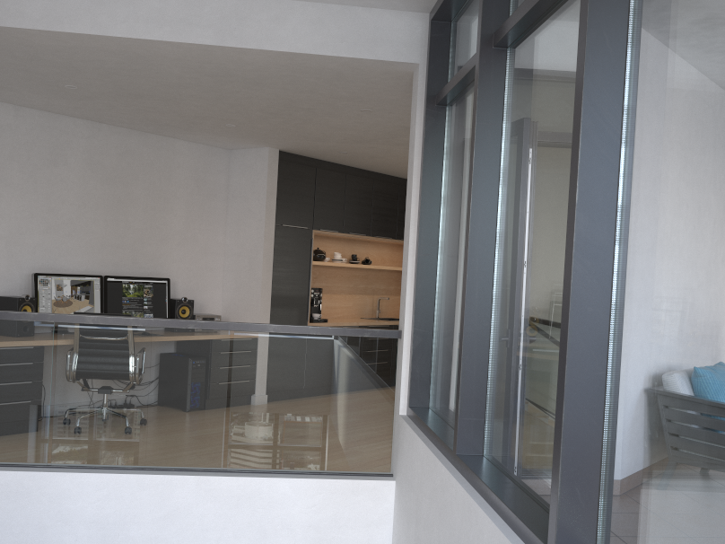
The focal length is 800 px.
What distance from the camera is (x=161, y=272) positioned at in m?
8.06

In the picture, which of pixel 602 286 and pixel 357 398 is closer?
pixel 602 286

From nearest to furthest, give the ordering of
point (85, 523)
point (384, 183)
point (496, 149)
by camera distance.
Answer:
point (496, 149)
point (85, 523)
point (384, 183)

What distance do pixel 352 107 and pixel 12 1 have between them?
2.49 meters

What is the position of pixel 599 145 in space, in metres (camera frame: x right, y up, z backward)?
(0.67, 0.36, -2.26)

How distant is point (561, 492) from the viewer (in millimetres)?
2254

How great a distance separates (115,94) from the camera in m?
6.16

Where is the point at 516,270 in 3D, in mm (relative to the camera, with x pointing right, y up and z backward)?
(617, 5, -3187)

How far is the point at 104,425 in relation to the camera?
4666 mm

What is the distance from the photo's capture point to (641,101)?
7.11 ft

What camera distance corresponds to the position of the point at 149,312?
25.4 feet

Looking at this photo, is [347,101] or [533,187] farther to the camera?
[347,101]

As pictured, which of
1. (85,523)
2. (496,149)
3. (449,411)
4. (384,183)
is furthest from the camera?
(384,183)

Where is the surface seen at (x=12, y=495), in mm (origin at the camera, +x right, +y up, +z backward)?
(-1993, -1273, -4512)

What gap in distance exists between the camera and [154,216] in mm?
7967

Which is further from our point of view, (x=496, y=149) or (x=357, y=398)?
(x=357, y=398)

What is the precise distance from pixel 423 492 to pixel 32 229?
4.66 m

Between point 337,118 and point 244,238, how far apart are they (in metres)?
2.35

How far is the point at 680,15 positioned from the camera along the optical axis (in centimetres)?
198

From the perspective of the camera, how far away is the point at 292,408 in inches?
188

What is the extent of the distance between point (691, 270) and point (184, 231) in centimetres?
694

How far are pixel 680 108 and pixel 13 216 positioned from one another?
6167 mm

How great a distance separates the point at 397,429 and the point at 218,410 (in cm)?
108
